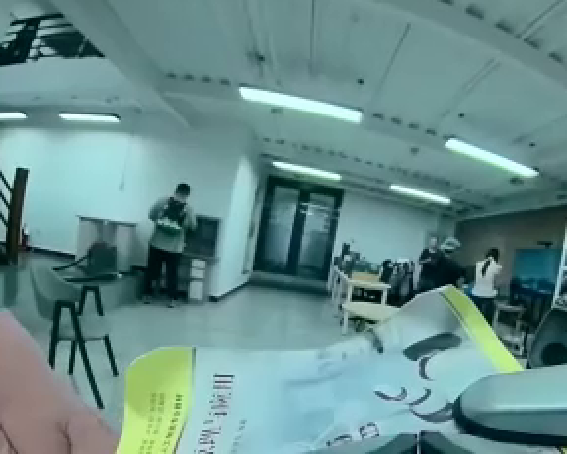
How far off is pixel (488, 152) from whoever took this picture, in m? 2.873
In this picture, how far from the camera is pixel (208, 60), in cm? 359.7
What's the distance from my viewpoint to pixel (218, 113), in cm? 515.0
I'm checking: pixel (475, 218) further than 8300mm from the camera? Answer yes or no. No.
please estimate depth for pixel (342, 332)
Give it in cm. 403.3
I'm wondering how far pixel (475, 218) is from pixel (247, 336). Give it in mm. 5118
